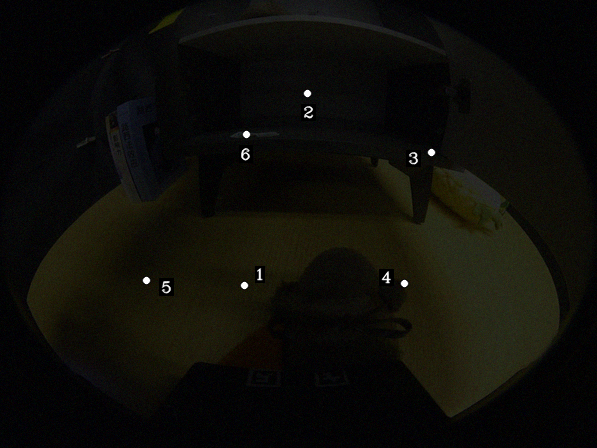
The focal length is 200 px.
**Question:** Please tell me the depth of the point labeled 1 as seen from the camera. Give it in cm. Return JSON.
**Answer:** {"estimate_cm": 19.0}

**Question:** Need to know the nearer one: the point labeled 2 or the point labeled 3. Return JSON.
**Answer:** {"estimate": "point labeled 3"}

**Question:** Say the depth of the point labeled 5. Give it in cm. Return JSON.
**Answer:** {"estimate_cm": 18.8}

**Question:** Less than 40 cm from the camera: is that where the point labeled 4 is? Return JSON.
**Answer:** {"estimate": true}

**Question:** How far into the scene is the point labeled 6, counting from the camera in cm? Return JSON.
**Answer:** {"estimate_cm": 21.6}

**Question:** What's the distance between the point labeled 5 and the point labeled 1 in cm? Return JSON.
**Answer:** {"estimate_cm": 13.1}

